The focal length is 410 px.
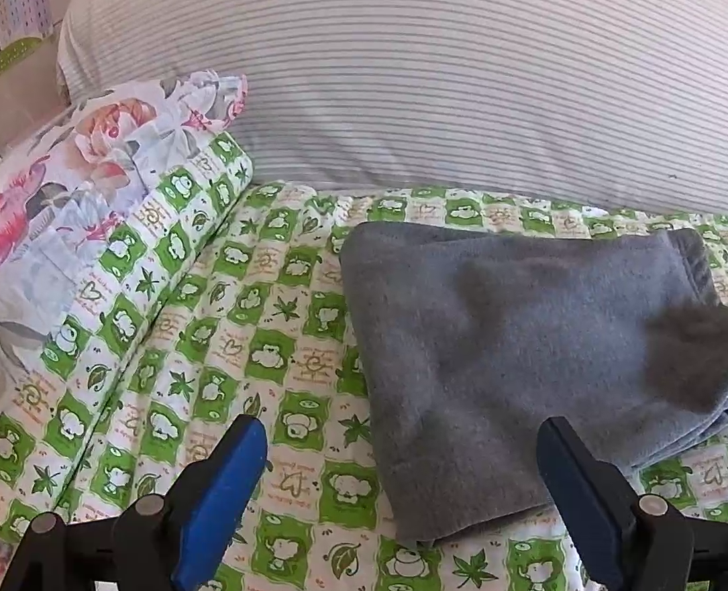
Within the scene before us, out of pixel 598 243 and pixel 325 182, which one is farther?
pixel 325 182

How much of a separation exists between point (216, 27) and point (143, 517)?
465mm

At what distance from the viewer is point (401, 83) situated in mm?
376

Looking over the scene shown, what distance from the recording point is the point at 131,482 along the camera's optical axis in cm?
23.4

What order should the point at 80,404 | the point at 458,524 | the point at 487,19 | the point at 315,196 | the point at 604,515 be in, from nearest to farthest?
1. the point at 604,515
2. the point at 458,524
3. the point at 80,404
4. the point at 487,19
5. the point at 315,196

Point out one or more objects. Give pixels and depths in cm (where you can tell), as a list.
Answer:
- floral pillow [37, 230]
- grey pants [533, 364]: 23.6 cm
- big striped cushion [473, 56]: 34.1 cm

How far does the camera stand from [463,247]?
11.81 inches

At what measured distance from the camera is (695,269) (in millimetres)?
238

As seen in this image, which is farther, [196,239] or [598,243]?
[196,239]

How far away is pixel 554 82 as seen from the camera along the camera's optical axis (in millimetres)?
348

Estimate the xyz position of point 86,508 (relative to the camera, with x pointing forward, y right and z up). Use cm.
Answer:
(21.2, -19.7, -14.4)

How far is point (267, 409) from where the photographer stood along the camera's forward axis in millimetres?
274

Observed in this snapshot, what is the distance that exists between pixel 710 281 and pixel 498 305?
17.0 centimetres

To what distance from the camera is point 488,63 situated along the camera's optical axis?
1.127ft

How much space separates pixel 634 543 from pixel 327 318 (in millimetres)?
276

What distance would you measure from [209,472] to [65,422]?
0.772 feet

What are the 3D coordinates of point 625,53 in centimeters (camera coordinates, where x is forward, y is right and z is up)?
(30.6, 25.8, 25.2)

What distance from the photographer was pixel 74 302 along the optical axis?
0.25 meters
